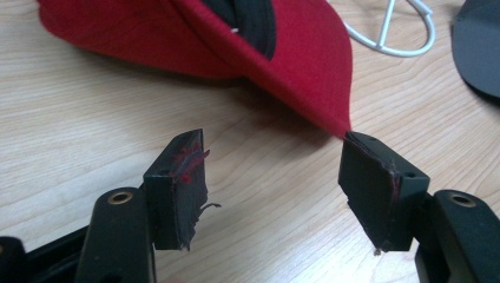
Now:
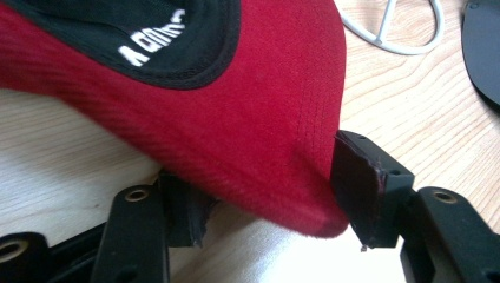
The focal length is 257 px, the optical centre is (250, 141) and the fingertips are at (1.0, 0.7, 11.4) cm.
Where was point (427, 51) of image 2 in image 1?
[421, 54]
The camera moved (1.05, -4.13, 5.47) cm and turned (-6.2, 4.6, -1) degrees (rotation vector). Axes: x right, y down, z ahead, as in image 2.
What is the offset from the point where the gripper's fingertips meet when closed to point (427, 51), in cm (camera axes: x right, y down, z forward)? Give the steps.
Match in image 1: (421, 54)
Lens distortion: small
Corrected for the turn = (421, 54) rotated by (6.2, -4.6, 1) degrees = (401, 30)
Shift in x = 401 - 427 = -26 px
Pixels from centre = 401 - 250 = 151 px
Depth = (focal length × move right - pixels from centre × move ahead) / shift = (257 × 1.05 - 151 × 5.47) / (-26) = (269.85 - 825.97) / (-26) = -556.12 / (-26) = 21.4 cm
Right of the camera ≈ 15.0 cm
Down from the camera ≈ -7.6 cm
Offset = (right, down, depth) - fingertips = (15.0, -7.6, 21.4) - (1.0, 0.7, 11.4) = (14.0, -8.3, 10.0) cm
If I closed now, would that point be between the fingertips? no
